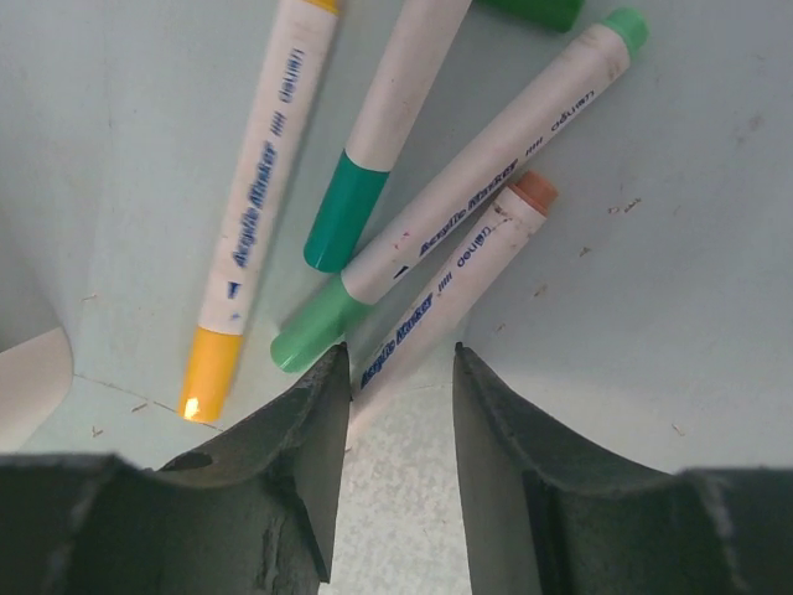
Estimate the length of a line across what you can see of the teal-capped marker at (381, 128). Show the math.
Actual size ≈ 1.2 cm
Edge pixels: (359, 118), (406, 140)
Size in pixels = √((406 - 359)² + (140 - 118)²) = 52 px
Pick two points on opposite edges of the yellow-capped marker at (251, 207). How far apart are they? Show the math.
Actual size ≈ 1.3 cm
Edge pixels: (227, 200), (276, 214)
Size in pixels = √((276 - 227)² + (214 - 200)²) = 51 px
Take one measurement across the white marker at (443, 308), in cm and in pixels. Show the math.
Actual size ≈ 1.2 cm
Edge pixels: (422, 291), (458, 321)
Size in pixels = √((458 - 422)² + (321 - 291)²) = 47 px
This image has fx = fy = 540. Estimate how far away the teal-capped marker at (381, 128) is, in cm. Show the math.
Distance from the camera = focal length · actual size / size in pixels = 540 · 1.2 / 52 = 12.5 cm
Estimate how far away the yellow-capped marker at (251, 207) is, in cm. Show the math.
Distance from the camera = focal length · actual size / size in pixels = 540 · 1.3 / 51 = 13.8 cm
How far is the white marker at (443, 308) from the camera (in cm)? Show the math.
Distance from the camera = focal length · actual size / size in pixels = 540 · 1.2 / 47 = 13.8 cm
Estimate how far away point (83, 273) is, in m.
0.158
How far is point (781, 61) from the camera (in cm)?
12.3
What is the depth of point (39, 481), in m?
0.032
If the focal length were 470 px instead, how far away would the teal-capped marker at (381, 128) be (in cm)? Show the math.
Distance from the camera = focal length · actual size / size in pixels = 470 · 1.2 / 52 = 10.8 cm
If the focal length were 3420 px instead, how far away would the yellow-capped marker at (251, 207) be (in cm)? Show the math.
Distance from the camera = focal length · actual size / size in pixels = 3420 · 1.3 / 51 = 87.2 cm
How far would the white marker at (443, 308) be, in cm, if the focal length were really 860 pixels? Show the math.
Distance from the camera = focal length · actual size / size in pixels = 860 · 1.2 / 47 = 22.0 cm
